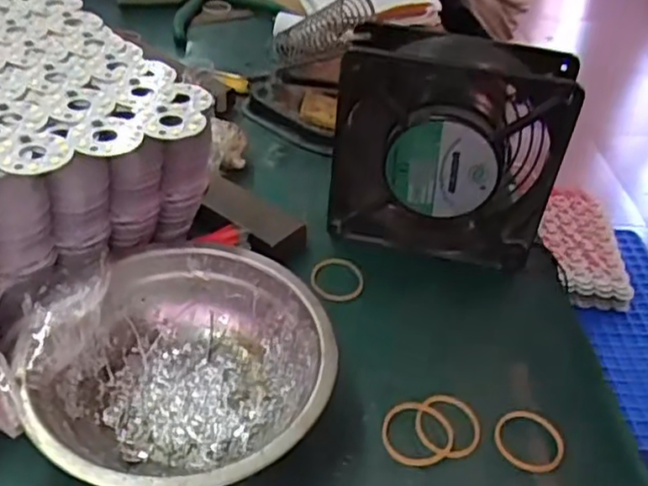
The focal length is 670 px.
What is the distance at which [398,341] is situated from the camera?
1.169 ft

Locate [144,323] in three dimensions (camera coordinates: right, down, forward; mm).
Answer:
(-87, 39, 328)

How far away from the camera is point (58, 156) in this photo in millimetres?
283

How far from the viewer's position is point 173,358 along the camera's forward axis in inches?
12.69

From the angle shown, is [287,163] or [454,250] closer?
[454,250]

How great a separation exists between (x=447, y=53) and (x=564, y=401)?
0.181m

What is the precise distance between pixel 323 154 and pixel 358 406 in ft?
0.721

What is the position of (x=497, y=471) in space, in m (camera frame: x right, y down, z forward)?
(0.078, 0.102, 0.296)

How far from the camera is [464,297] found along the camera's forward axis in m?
0.389

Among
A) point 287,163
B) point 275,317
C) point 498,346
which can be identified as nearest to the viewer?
point 275,317

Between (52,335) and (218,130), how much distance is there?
0.684 ft

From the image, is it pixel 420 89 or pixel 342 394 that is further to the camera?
pixel 420 89

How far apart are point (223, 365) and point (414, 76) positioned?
0.173 meters

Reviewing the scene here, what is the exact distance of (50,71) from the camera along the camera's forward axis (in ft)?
1.114

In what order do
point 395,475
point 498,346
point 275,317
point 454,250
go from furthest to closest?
point 454,250 → point 498,346 → point 275,317 → point 395,475

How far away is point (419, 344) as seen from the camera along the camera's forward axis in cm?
35.9

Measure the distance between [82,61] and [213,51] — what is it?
0.879ft

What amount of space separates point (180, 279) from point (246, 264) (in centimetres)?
3.4

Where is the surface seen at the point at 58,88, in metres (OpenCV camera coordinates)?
(-0.126, -0.073, 0.328)

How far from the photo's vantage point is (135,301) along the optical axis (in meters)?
0.325

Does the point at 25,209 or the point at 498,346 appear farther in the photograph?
the point at 498,346

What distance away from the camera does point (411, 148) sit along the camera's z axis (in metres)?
0.363

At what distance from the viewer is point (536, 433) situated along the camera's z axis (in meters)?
0.309
